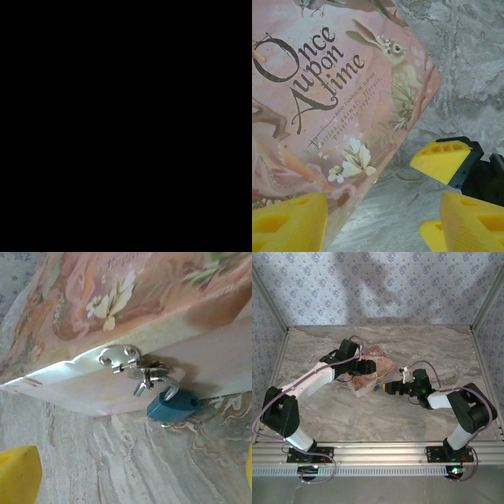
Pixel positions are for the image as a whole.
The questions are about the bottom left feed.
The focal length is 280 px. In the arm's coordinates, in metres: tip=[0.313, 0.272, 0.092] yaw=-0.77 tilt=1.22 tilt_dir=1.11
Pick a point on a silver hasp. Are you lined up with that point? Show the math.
Silver hasp: at (124, 358)
Going straight down, the gripper lands at: (242, 491)
Offset right in the picture ≈ -0.009 m
Offset up in the picture ≈ 0.045 m
Picture right, in the arm's axes = (cos(yaw), sin(yaw)) = (cos(-0.77), sin(-0.77)) = (0.718, -0.696)
Picture up, in the arm's axes = (-sin(yaw), cos(yaw)) = (0.696, 0.718)
Move = offset right * picture right + offset up * picture up = -0.009 * (0.718, -0.696) + 0.045 * (0.696, 0.718) = (0.025, 0.039) m
New position = tip + move = (0.313, 0.272) + (0.025, 0.039) = (0.338, 0.311) m
Length of the move = sqrt(0.025^2 + 0.039^2) = 0.046 m
Lined up (within 0.02 m)? 0.046 >= 0.02, so no
